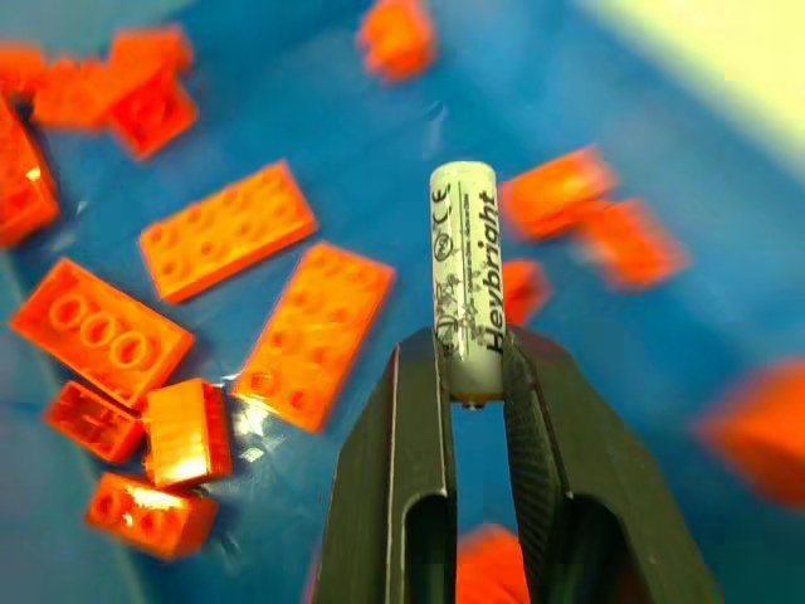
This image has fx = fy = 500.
<question>Suppose a straight sweep across the picture passes the orange brick seen at x=308, y=345 and then the battery seen at x=466, y=225. Does it end on the right or left side?
(1) right
(2) left</question>
<answer>1</answer>
<question>To get the orange brick seen at x=308, y=345 sliding away from the battery seen at x=466, y=225, which side of it do I hit, left or right, camera view?
(1) left
(2) right</question>
<answer>2</answer>
<question>When handing tools across in bottom-to-top image order, which of the battery seen at x=466, y=225 or the orange brick seen at x=308, y=345 passes over first?
(1) the battery
(2) the orange brick</question>
<answer>2</answer>
